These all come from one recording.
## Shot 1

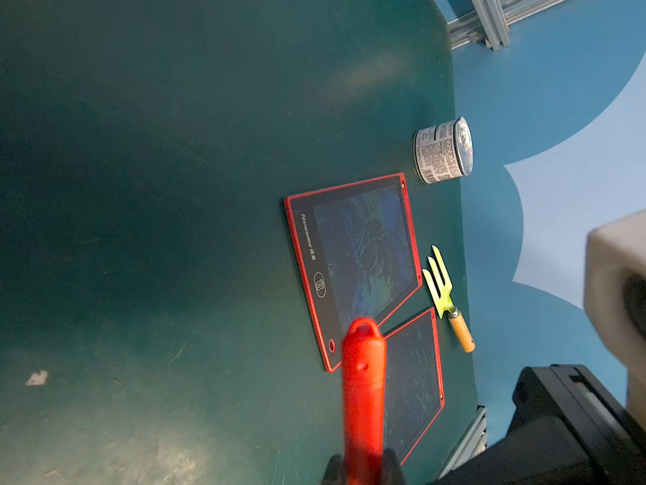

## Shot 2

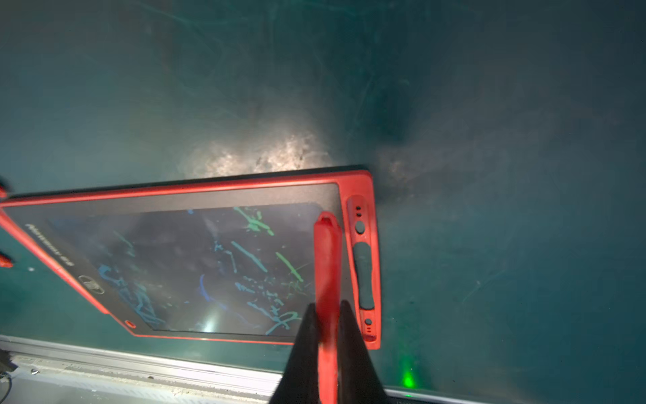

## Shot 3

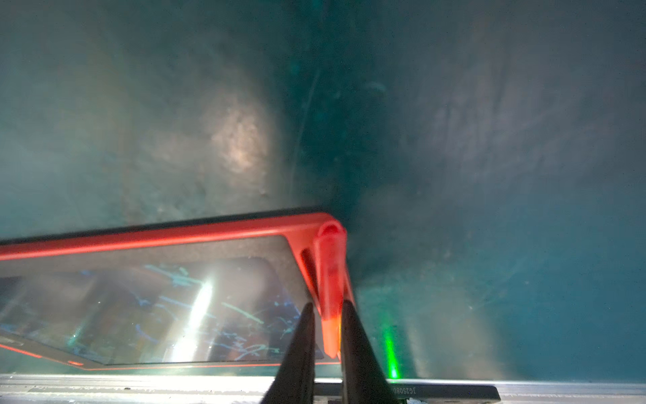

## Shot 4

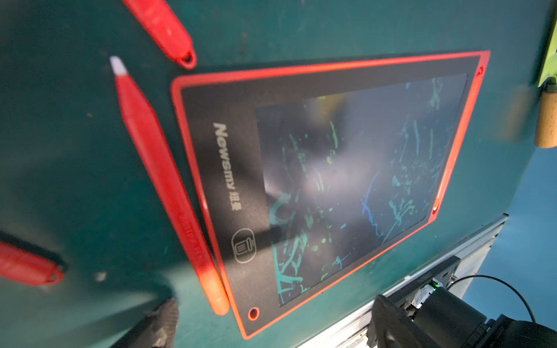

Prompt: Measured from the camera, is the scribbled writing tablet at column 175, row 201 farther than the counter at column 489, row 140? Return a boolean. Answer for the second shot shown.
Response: True

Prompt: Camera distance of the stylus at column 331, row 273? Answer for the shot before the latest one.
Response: About 0.078 m

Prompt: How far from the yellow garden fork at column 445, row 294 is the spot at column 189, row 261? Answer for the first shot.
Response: About 0.408 m

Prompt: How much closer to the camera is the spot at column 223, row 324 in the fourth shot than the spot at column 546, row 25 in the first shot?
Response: 0.440 m

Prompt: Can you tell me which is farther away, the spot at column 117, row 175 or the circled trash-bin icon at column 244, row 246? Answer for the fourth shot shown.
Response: The circled trash-bin icon at column 244, row 246

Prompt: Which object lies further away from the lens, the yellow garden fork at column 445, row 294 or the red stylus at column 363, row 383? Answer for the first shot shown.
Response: The yellow garden fork

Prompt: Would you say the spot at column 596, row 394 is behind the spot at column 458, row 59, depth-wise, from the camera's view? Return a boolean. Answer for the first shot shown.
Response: False

